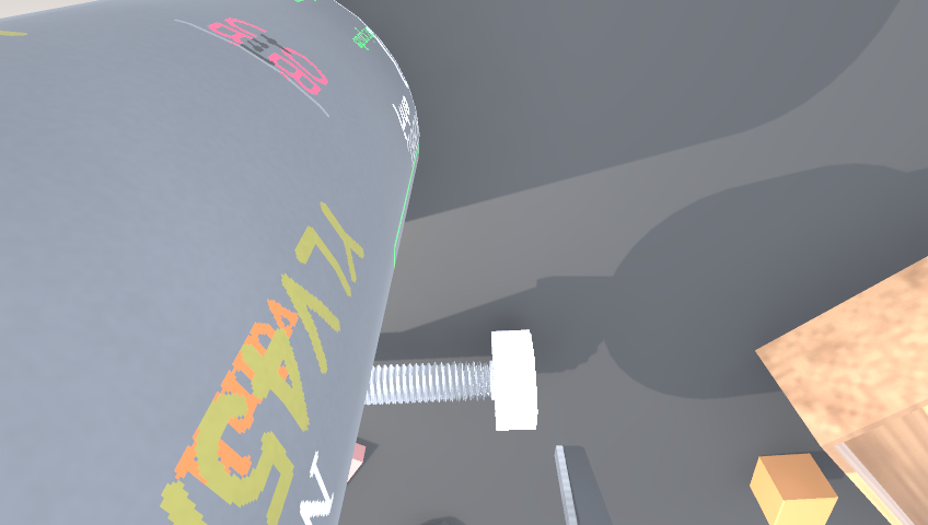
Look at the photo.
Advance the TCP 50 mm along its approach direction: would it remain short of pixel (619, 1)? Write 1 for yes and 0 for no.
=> 0
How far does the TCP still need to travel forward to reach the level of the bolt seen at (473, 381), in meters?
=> 0.017
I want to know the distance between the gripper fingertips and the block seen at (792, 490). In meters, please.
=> 0.137
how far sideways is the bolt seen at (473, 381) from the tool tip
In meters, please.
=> 0.013 to the right
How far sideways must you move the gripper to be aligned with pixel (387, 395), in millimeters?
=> 12 to the left
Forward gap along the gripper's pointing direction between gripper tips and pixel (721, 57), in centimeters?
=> 3.4
